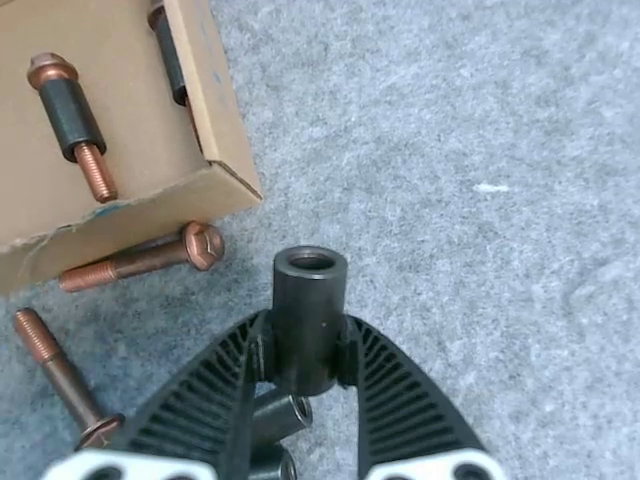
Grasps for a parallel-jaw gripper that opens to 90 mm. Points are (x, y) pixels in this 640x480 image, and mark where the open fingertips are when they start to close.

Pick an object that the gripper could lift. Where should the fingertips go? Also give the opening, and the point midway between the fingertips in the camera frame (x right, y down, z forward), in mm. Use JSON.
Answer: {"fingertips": [[24, 429], [118, 334]], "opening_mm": 58, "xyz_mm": [-112, 61, 194]}

